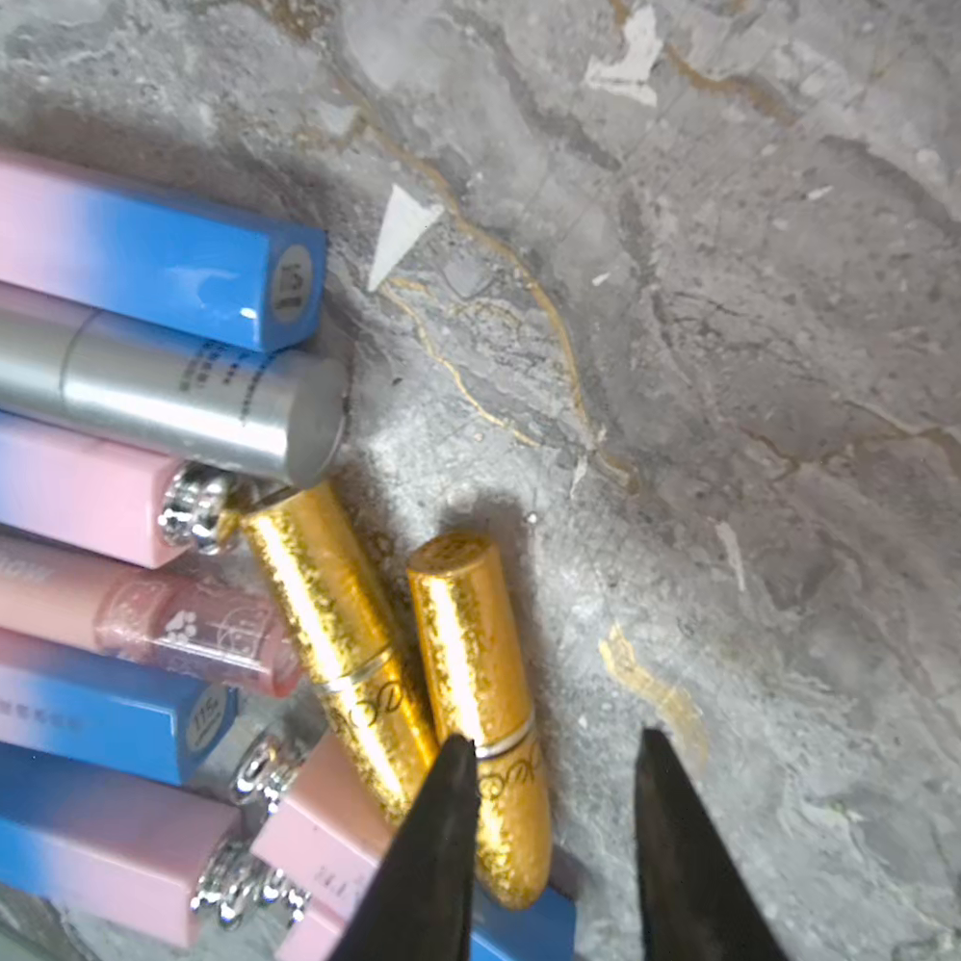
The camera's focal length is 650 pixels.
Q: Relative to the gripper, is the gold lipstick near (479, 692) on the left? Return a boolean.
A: True
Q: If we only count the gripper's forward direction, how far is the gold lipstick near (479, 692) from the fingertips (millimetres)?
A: Approximately 21 millimetres
